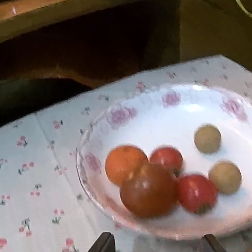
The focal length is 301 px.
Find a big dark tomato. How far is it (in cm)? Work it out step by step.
Location: (149, 190)
Edges: (130, 212), (173, 174)
Span in the image = √((173 − 130)² + (212 − 174)²) = 57 px
Physical span ≈ 4.1 cm
Distance from the camera = focal length × physical span ÷ span in the image = 301 × 4.1 ÷ 57 = 21.7 cm
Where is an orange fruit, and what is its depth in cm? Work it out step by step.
Location: (125, 163)
Edges: (107, 176), (138, 147)
Span in the image = √((138 − 107)² + (176 − 147)²) = 42 px
Physical span ≈ 3.5 cm
Distance from the camera = focal length × physical span ÷ span in the image = 301 × 3.5 ÷ 42 = 25.1 cm
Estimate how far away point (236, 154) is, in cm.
27.5
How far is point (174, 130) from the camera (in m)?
0.300
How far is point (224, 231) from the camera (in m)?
0.195
